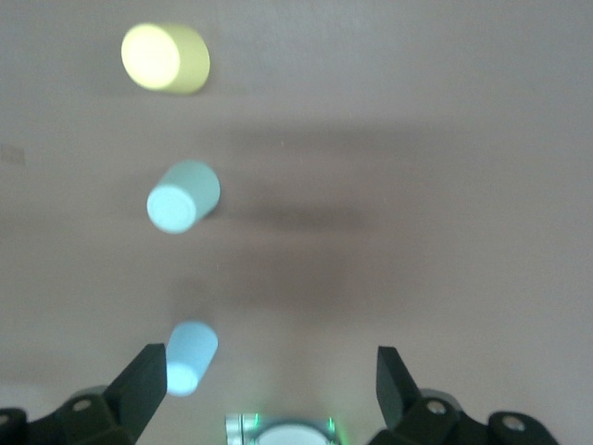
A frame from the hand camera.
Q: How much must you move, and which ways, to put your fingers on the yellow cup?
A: Left by 11.5 cm / up by 19.6 cm / forward by 20.1 cm.
